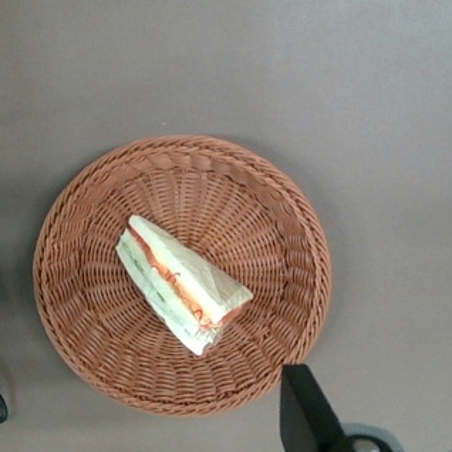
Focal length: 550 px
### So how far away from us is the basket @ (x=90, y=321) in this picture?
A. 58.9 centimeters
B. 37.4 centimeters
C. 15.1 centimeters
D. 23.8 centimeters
A.

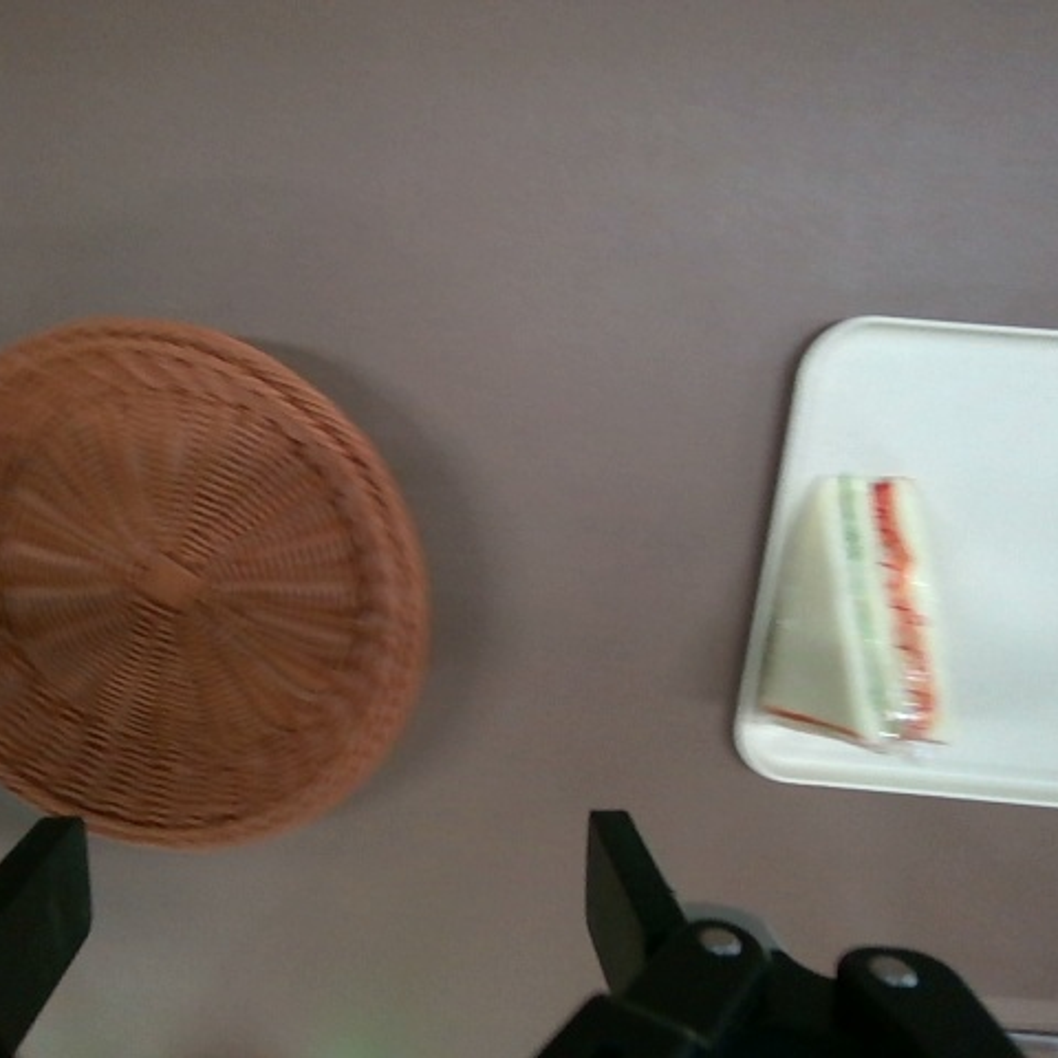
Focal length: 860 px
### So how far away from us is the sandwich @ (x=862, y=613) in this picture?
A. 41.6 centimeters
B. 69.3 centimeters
A.

